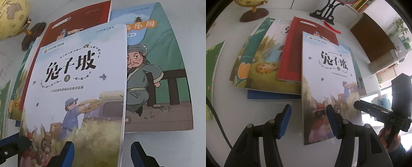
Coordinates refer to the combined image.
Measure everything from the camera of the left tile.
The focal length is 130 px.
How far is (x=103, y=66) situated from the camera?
0.500 ft

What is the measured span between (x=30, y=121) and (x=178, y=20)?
0.915 ft

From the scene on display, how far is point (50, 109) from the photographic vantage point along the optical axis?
0.510ft

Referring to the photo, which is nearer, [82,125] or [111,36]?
[82,125]

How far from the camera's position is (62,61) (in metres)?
0.187

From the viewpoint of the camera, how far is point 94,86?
14.4 cm

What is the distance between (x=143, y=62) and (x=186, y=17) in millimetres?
132

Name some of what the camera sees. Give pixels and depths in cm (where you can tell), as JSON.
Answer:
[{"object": "red book", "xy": [78, 18], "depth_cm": 23.3}, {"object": "globe", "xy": [4, 16]}, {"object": "rabbit-cover book", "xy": [82, 97], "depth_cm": 14.3}]

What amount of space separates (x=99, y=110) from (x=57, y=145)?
65 mm

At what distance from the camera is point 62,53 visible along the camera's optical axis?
0.196 m

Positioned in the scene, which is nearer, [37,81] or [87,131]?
[87,131]

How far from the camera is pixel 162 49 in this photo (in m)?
0.141

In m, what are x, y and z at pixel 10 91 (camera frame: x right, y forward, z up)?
(-0.303, 0.353, -0.009)

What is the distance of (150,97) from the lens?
0.406ft

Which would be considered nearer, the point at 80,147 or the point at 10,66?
the point at 80,147

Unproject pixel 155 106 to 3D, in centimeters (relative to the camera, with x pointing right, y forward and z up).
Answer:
(5.1, 11.7, -2.0)

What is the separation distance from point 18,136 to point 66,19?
0.249 m

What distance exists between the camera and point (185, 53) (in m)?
0.143
